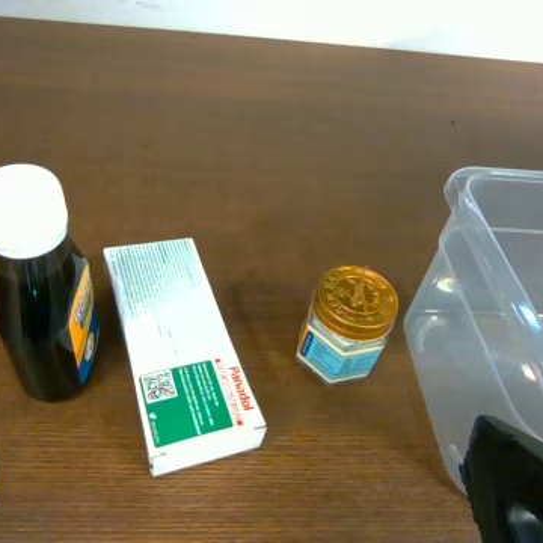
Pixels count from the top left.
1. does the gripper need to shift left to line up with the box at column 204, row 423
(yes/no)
yes
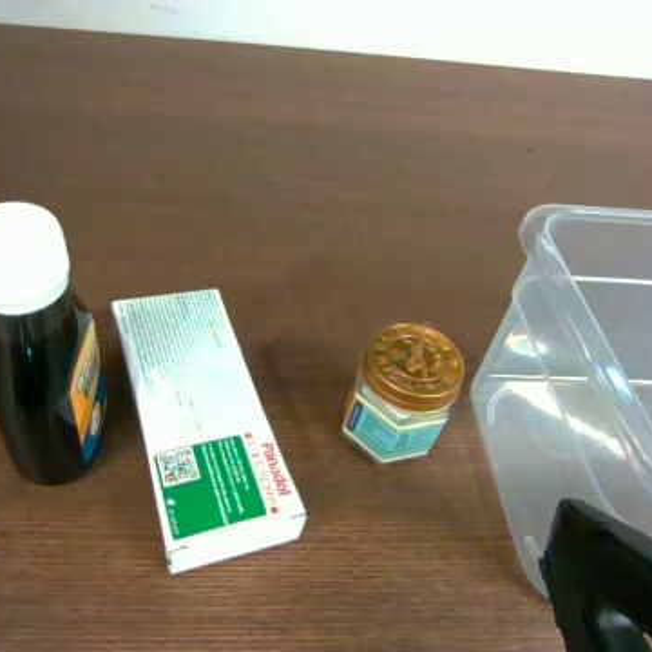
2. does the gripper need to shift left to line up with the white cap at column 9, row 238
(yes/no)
yes
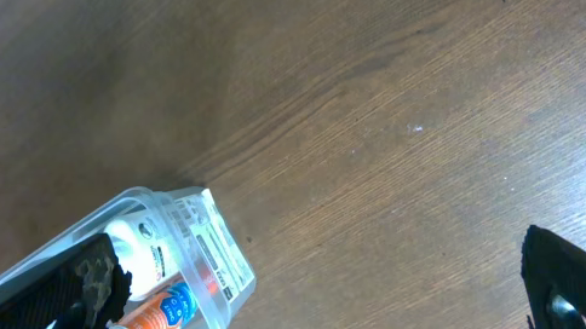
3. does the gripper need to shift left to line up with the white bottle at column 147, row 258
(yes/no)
yes
